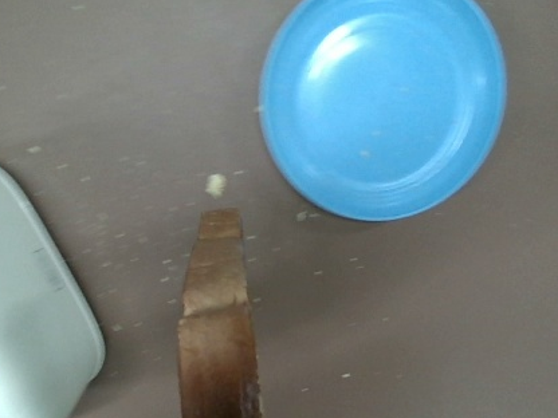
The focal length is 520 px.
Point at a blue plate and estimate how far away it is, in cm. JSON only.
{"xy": [382, 99], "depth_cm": 43.7}
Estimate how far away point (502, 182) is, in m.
0.47
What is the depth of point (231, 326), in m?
0.13
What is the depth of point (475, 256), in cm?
48.8
